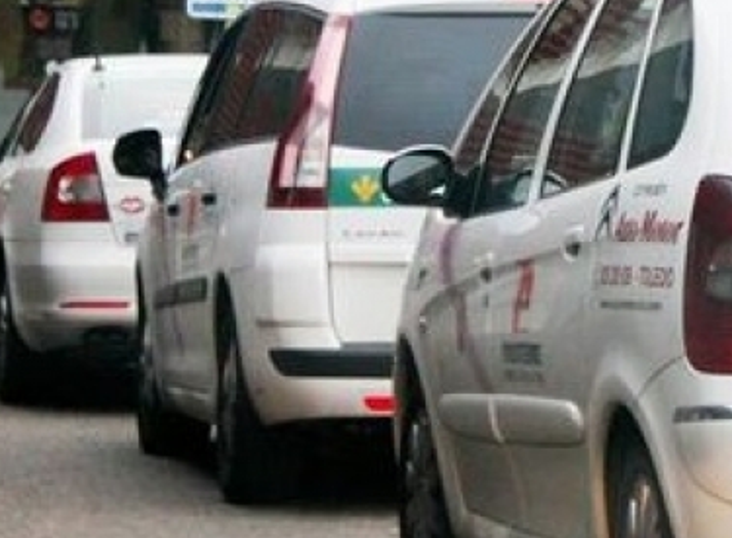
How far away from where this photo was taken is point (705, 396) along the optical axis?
759 centimetres

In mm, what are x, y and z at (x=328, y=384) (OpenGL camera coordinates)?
(-116, -362, -12406)

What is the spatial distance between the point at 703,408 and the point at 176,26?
102 ft

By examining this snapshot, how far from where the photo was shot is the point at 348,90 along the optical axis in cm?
1256

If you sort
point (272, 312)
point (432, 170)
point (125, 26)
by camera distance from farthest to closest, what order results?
point (125, 26) → point (272, 312) → point (432, 170)

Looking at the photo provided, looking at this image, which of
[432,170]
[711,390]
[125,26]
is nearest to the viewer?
[711,390]

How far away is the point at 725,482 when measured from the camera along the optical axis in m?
7.55

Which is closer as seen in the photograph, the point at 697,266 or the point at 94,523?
the point at 697,266

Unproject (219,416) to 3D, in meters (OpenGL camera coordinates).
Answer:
(-0.49, -0.50, -13.39)

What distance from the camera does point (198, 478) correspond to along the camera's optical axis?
14424mm

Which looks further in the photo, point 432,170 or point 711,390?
point 432,170

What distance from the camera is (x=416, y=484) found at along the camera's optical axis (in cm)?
1036

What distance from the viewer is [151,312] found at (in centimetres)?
1523

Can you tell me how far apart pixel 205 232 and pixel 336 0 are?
48.4 inches

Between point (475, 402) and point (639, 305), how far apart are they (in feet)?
5.08

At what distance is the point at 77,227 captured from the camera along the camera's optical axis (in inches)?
674

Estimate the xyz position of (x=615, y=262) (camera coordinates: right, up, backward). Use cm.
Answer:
(51, 1, -815)

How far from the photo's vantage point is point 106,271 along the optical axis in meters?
17.0

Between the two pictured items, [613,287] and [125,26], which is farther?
[125,26]

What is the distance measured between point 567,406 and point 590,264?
13.9 inches

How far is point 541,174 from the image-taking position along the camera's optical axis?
9107 millimetres

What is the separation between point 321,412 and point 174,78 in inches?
214

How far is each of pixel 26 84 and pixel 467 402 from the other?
94.8 feet
